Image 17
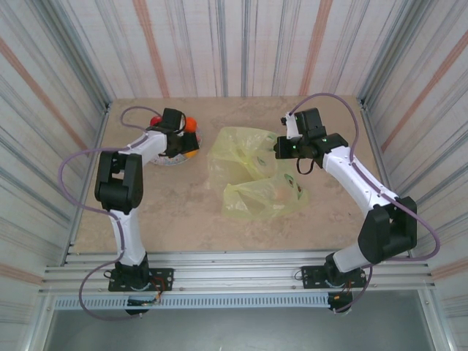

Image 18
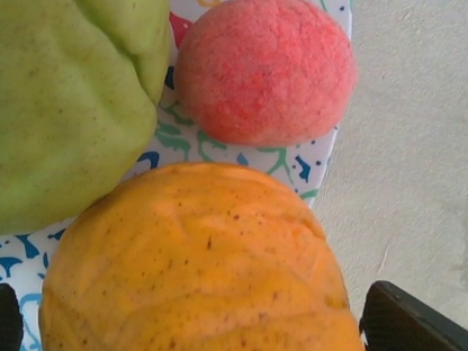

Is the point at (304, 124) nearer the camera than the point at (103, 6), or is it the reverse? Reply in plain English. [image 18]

Between the point at (304, 124) and the point at (103, 6), the one that comes first in depth is the point at (103, 6).

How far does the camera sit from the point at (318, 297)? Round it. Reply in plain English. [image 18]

The range from the camera to the point at (318, 297) is 3 in.

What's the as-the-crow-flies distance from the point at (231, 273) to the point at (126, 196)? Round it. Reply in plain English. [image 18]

The actual distance between the point at (231, 273) and the point at (126, 196) is close to 1 in.

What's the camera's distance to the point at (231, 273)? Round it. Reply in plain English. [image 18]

The estimated depth of the point at (231, 273) from the camera is 3 in.

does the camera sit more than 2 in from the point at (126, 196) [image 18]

Yes.

